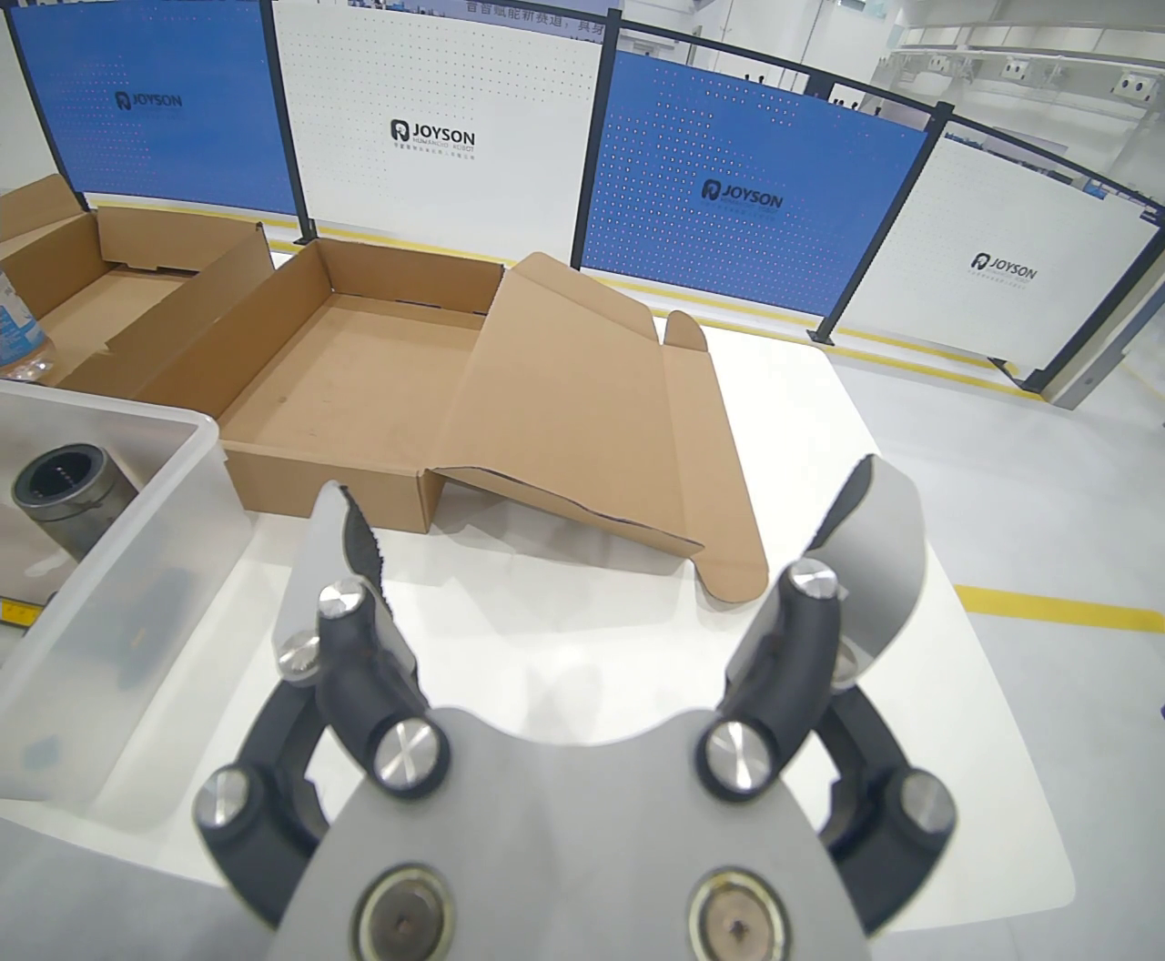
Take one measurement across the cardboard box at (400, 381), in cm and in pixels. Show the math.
True span ≈ 47.7 cm
Endpoints: (196, 342), (734, 446)
Apparent span = sqrt((734 - 196)^2 + (446 - 342)^2) = 548 px
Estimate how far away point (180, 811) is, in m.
0.19
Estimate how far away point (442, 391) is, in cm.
42.0
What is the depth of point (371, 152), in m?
2.04
